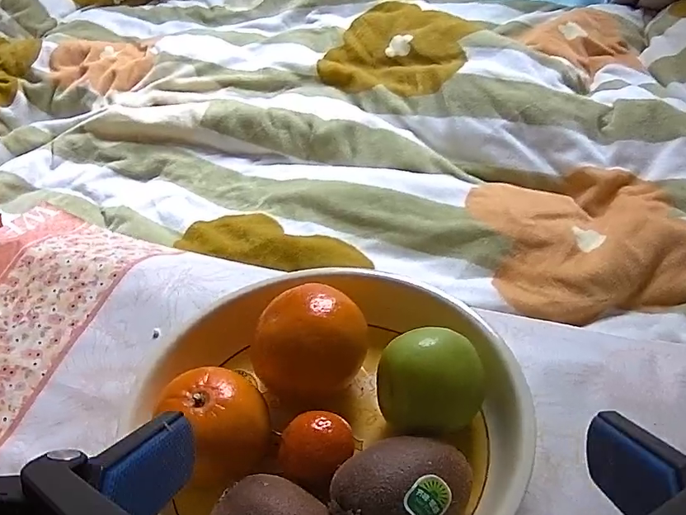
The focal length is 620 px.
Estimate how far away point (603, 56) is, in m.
0.963
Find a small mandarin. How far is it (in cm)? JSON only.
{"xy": [317, 443], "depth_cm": 26.5}
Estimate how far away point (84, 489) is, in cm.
7.6
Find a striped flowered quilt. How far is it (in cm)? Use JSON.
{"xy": [378, 135], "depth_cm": 80.8}
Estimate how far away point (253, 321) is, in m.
0.344
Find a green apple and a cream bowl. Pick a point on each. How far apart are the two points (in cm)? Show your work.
Green apple: pixel (431, 379), depth ≈ 27.2 cm
Cream bowl: pixel (511, 399), depth ≈ 28.2 cm
Offset across the image ≈ 4.1 cm
Depth offset = 28.2 - 27.2 = 1.0 cm
Straight-line distance = √(offset across the image² + depth offset²) = √(4.1² + 1.0²) = 4.2 cm
